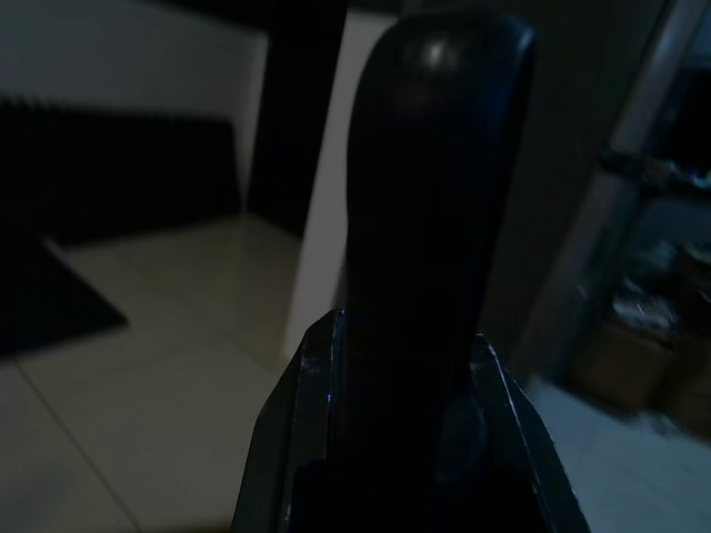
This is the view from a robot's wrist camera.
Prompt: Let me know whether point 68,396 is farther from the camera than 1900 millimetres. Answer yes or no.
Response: no

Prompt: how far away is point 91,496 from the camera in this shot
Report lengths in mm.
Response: roughly 790 millimetres

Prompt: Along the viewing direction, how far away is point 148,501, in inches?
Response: roughly 31.6 inches

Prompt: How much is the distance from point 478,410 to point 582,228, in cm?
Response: roughly 92.3 centimetres

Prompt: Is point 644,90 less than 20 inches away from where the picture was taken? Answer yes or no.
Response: no

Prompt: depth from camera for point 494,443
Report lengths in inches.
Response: roughly 2.6 inches

